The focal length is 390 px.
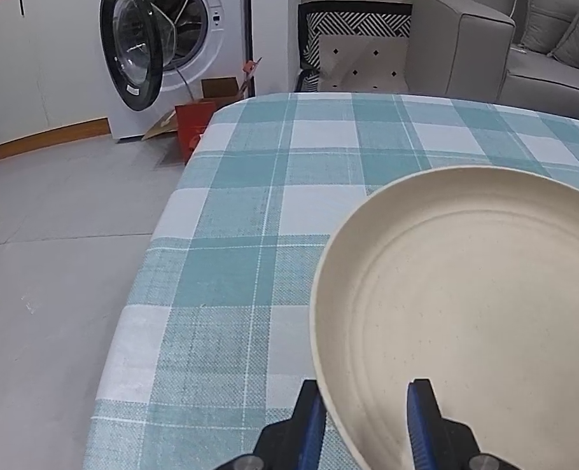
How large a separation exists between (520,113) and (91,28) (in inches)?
61.44

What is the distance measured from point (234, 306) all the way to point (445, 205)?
156 mm

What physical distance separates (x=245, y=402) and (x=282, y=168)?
0.822 ft

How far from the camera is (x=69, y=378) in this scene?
0.745 m

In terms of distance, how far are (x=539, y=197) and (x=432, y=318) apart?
0.333 ft

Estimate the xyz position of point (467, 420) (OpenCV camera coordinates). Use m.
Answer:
(0.063, 0.067, 0.120)

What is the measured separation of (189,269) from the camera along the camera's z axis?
29.8 cm

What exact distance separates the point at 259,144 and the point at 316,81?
59.55 inches

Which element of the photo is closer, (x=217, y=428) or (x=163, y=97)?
(x=217, y=428)

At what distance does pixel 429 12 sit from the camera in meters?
1.253

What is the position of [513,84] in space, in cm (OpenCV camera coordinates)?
(68.1, -51.4, 103.7)

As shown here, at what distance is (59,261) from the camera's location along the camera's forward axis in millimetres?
1034

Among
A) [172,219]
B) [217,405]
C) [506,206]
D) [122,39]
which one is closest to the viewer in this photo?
[506,206]

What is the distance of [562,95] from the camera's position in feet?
3.298

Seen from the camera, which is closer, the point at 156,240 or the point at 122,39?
the point at 156,240

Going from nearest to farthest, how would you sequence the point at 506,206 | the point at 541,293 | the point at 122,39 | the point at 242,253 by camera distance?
the point at 541,293 → the point at 506,206 → the point at 242,253 → the point at 122,39

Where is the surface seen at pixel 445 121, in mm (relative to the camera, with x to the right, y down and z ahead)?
(202, -159, 482)

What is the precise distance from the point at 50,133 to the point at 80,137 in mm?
193

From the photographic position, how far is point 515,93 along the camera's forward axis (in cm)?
105.4

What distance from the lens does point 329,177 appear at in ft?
1.254

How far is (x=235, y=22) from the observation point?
1.223 metres

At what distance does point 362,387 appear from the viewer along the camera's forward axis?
0.131m
